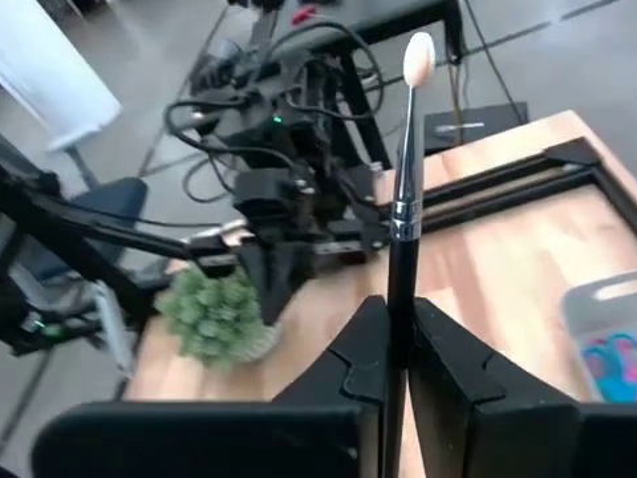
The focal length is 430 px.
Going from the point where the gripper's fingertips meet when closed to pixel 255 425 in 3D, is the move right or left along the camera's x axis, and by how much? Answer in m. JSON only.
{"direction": "left", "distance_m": 0.026}

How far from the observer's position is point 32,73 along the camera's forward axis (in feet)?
11.644

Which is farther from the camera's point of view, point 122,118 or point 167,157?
point 122,118

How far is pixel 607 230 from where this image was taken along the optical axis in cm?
50.6

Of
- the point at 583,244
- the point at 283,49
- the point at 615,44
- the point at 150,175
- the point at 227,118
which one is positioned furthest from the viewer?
the point at 150,175

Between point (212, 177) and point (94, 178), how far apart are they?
85.1 cm

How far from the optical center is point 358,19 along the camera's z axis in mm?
937

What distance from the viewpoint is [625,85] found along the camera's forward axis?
6.199 feet

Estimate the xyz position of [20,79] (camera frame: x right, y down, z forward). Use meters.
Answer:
(-2.285, -1.233, 3.516)

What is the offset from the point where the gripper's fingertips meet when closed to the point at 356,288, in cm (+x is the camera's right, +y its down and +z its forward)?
(3.5, 5.2, 50.6)

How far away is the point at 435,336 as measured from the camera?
0.079 metres

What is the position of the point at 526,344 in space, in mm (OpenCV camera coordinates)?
(230, 117, 456)

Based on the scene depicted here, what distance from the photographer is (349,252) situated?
0.642 metres

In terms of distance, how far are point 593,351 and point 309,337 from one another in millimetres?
340

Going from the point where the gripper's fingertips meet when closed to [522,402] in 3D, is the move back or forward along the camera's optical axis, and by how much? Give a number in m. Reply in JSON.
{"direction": "back", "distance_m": 0.052}

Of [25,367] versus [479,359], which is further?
[25,367]

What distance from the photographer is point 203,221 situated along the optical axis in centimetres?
249.1

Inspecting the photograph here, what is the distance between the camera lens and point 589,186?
561mm

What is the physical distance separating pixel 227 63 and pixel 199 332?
37.90 inches

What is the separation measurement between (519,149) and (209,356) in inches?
21.71

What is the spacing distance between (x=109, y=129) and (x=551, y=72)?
3.779 meters

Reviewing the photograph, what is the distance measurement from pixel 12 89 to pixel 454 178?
398.4 centimetres

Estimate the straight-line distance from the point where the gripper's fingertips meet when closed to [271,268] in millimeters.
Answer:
321

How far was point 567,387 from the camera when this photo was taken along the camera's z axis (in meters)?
0.410

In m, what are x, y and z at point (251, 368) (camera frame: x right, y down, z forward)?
(-0.090, 0.176, 0.595)

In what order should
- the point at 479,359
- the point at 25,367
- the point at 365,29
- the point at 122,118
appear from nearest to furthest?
the point at 479,359, the point at 365,29, the point at 25,367, the point at 122,118

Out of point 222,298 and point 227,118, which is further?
point 222,298
